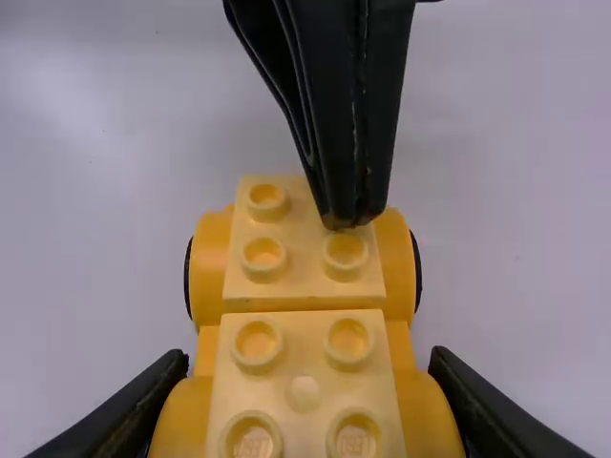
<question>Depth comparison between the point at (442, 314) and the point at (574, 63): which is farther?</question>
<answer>the point at (574, 63)</answer>
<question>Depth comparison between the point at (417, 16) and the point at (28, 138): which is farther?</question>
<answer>the point at (417, 16)</answer>
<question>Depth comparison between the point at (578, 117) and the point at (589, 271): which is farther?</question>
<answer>the point at (578, 117)</answer>
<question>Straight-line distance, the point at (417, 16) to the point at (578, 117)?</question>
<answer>approximately 131 millimetres</answer>
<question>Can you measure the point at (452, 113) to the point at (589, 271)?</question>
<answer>approximately 95 millimetres</answer>
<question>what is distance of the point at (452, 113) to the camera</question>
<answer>approximately 182 millimetres</answer>
